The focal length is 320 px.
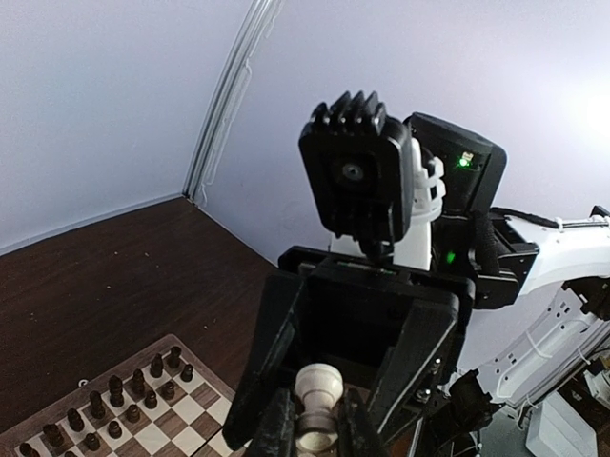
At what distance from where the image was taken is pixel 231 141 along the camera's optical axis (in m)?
0.743

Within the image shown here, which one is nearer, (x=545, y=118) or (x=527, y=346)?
(x=527, y=346)

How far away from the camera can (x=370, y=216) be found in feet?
0.371

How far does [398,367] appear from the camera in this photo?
106 mm

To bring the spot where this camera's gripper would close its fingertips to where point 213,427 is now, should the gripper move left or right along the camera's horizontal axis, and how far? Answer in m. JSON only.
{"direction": "left", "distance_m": 0.121}

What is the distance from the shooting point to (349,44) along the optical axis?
565 millimetres

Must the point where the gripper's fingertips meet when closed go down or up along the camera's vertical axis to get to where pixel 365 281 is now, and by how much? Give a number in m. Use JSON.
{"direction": "up", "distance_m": 0.034}

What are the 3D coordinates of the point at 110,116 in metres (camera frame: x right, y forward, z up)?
(-0.366, 0.470, 0.217)

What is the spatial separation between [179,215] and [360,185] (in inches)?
26.11

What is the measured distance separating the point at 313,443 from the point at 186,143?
74.9cm

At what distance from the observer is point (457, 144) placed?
0.551 ft

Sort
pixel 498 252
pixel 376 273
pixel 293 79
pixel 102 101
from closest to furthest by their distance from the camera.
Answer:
1. pixel 376 273
2. pixel 498 252
3. pixel 102 101
4. pixel 293 79

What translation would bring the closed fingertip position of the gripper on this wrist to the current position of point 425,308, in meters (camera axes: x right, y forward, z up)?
(0.043, 0.026, 0.025)

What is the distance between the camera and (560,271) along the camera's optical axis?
237 mm

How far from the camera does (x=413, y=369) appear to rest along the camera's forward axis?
4.09 inches

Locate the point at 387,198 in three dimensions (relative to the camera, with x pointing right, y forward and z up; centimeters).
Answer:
(2.5, 10.5, 1.3)

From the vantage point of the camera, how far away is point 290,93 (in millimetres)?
648

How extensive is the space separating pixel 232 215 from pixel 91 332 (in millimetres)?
489

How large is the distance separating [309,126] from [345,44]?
59.2 centimetres

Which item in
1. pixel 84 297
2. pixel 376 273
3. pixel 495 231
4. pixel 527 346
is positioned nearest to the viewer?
pixel 376 273

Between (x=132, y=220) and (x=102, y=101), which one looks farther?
(x=132, y=220)

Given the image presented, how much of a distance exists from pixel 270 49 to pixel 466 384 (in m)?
0.763

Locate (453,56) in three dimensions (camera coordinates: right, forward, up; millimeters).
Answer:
(259, 494, 336)

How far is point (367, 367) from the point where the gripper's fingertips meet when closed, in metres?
0.068

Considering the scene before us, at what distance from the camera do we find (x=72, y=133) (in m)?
0.417

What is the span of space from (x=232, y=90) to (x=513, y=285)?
705mm

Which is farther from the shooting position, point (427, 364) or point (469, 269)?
point (469, 269)
